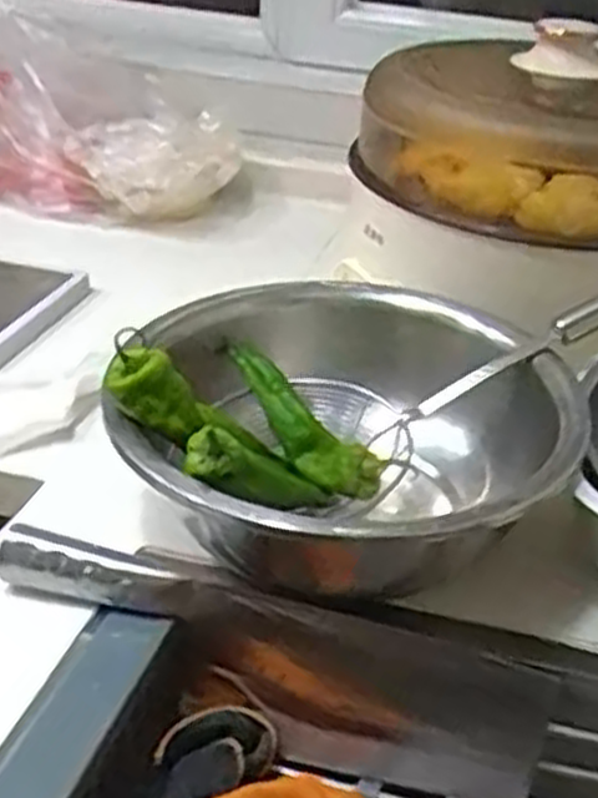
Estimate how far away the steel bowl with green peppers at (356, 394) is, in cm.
60.9
